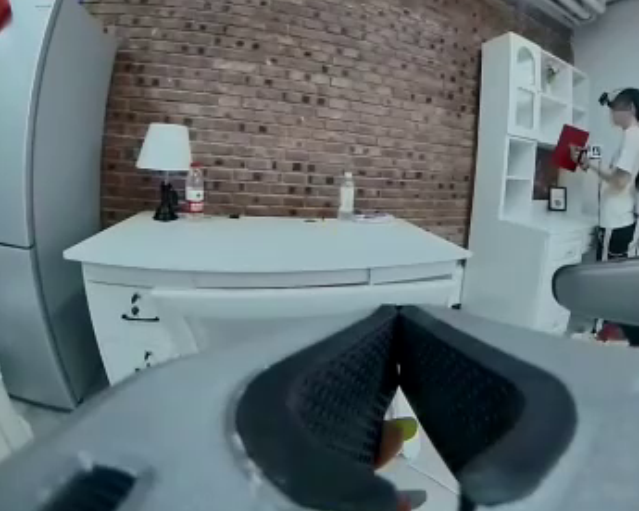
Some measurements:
From where this photo was taken, how far away is the spot at pixel <593, 54> in meters? Round it. Format: JSON

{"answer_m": 1.2}

What's the camera's distance to the spot at pixel <536, 165> in meters? Round it. Format: JSON

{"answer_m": 1.7}

Depth of the spot at pixel <436, 267> from the viewer in meters? Round it. Format: JSON

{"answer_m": 0.9}

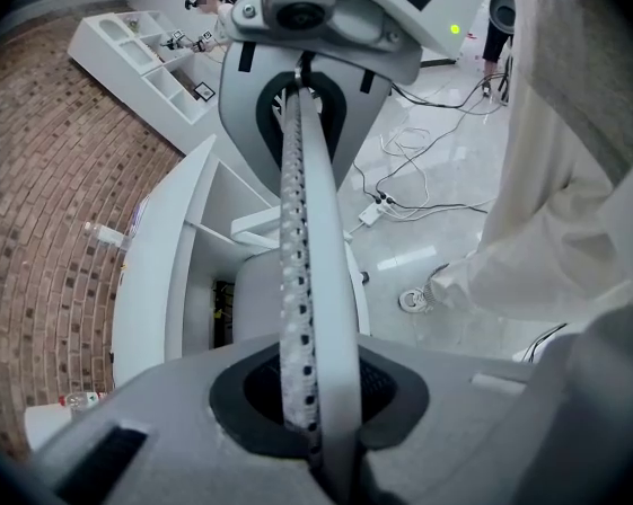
From where this photo was taken, how far away is the spot at pixel <219, 175> in meters? Round it. Format: JSON

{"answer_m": 0.6}

What's the camera's distance to the spot at pixel <240, 170> in meters? Round it. Format: JSON

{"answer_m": 1.3}

Depth of the spot at pixel <205, 111> from the viewer in meters? Round it. Format: JSON

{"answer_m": 0.8}

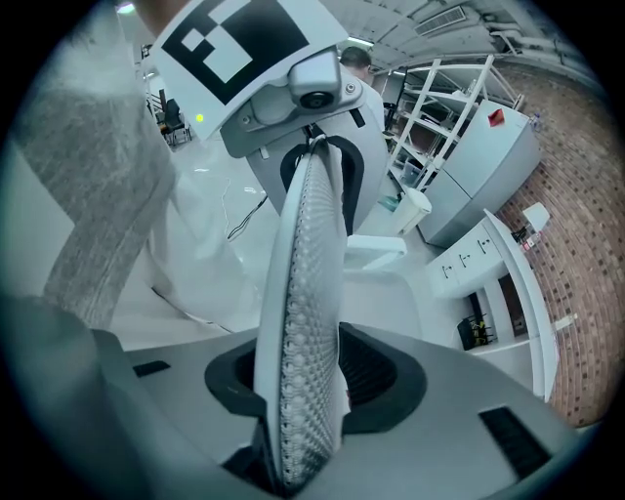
From where this photo was taken, how far away is the spot at pixel <428, 241> in meters? Round it. Format: JSON

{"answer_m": 1.4}

What's the camera's distance to the spot at pixel <376, 166> in meters? Round it. Format: JSON

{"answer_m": 0.1}

Depth of the spot at pixel <415, 191> from the viewer in meters? Round it. Format: JSON

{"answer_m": 1.2}

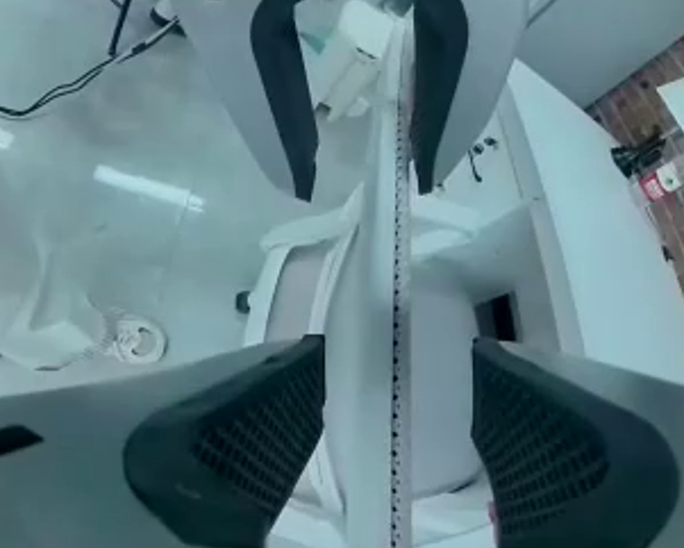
From where this photo was taken, how far away is the spot at pixel <680, 39> in meters? Round it. Format: JSON

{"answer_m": 0.7}

What's the camera's distance to the spot at pixel <203, 196> in meters? Round it. Format: JSON

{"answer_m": 1.0}

Depth of the spot at pixel <364, 23> from the viewer in meters? Round it. Format: JSON

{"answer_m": 1.0}

